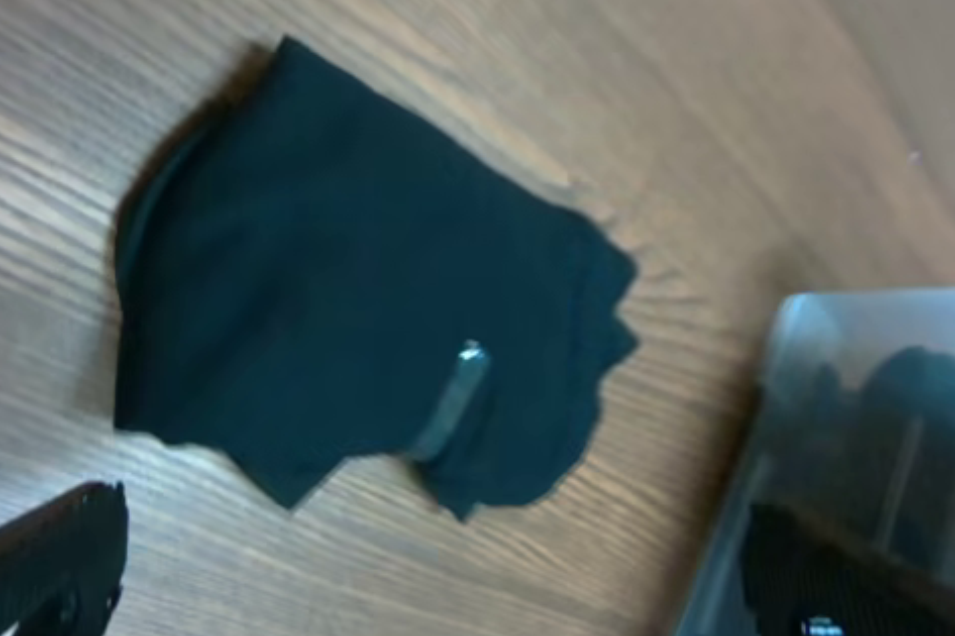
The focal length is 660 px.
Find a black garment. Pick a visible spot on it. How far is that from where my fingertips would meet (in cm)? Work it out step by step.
Where the fingertips would meet: pixel (434, 520), depth ≈ 9.5 cm
Black garment: pixel (332, 249), depth ≈ 23.3 cm
Forward = object depth - fingertip depth = 23.3 - 9.5 = 13.8 cm
Right of the fingertips ≈ -3.8 cm
Down from the fingertips ≈ -4.8 cm
Straight-line distance = √(forward² + right² + down²) = √(13.8² + (-3.8)² + (-4.8)²) = 15.1 cm
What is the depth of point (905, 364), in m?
0.373
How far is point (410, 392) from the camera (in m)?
0.254
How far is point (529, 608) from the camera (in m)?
0.337
